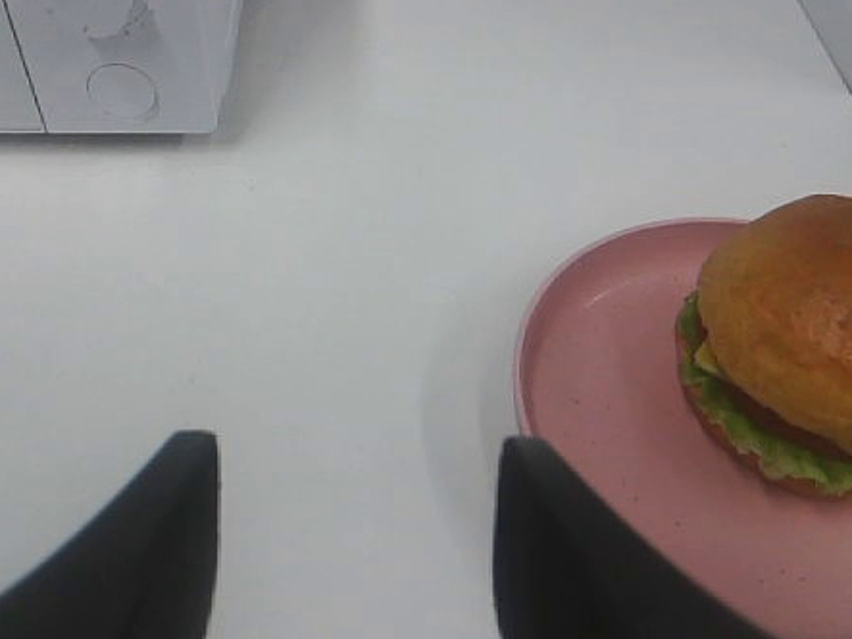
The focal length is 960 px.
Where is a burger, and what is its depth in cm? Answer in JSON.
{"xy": [827, 326], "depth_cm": 33.7}
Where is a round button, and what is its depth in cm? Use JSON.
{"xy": [122, 89], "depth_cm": 50.3}
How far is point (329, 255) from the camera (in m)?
0.481
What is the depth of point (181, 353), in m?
0.442
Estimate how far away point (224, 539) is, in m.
0.380
